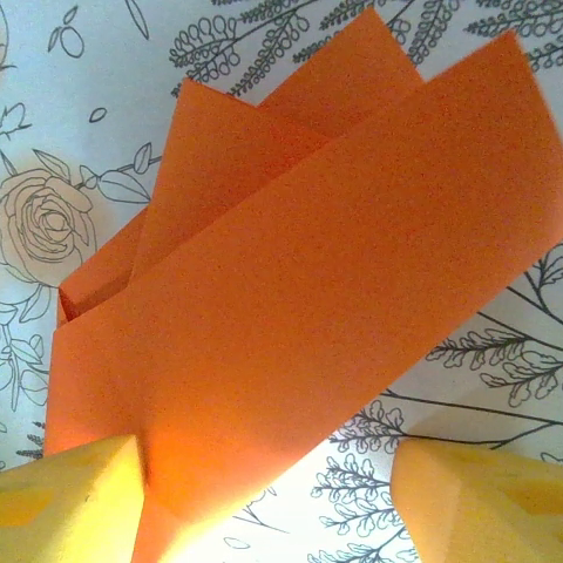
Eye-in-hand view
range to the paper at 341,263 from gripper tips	1.8 inches
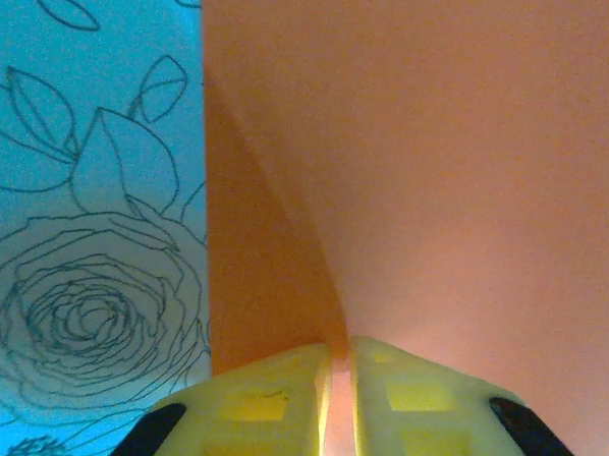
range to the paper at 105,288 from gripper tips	2.1 inches
